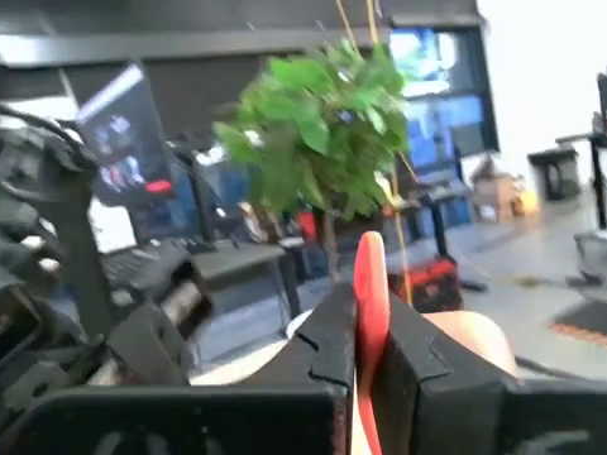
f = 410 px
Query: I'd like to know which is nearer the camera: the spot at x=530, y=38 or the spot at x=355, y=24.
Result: The spot at x=355, y=24.
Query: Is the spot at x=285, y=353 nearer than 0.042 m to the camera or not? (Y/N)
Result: N.
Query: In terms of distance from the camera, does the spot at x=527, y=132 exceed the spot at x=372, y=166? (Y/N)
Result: Y.
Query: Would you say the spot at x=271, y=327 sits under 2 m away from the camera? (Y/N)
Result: N.
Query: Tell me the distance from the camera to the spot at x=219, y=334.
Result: 3.24 m.
